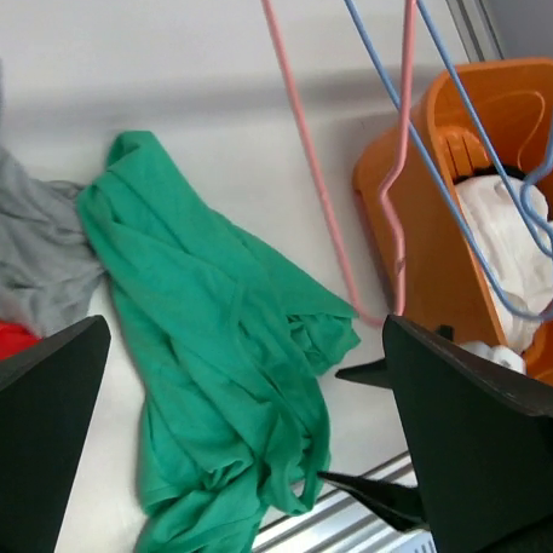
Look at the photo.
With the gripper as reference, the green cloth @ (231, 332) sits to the left.
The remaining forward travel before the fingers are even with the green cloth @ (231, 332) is 16.7cm.
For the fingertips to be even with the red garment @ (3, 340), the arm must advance 12.5cm.
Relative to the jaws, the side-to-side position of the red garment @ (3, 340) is 20.8cm left.
